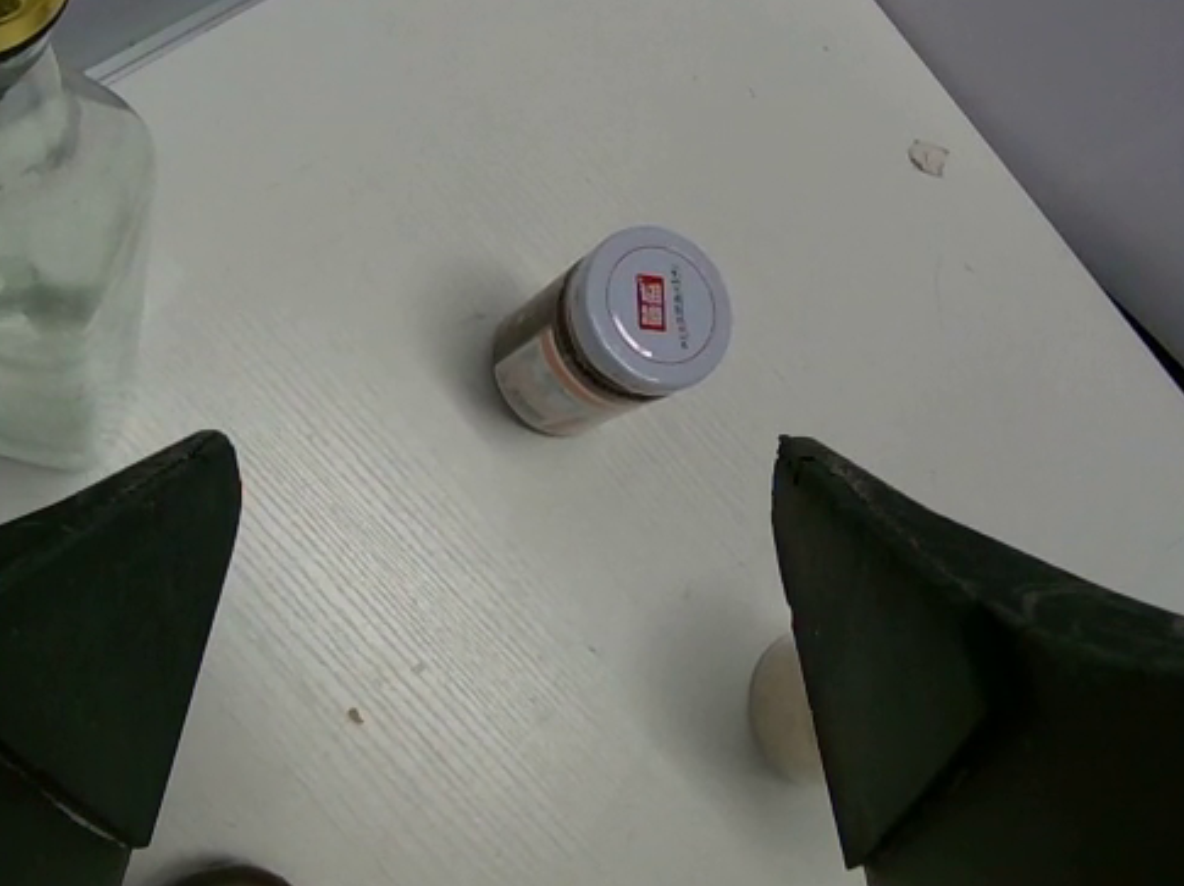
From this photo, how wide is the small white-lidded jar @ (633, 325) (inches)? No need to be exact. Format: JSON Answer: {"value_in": 2}
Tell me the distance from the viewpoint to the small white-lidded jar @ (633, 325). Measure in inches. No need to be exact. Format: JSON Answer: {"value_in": 13}
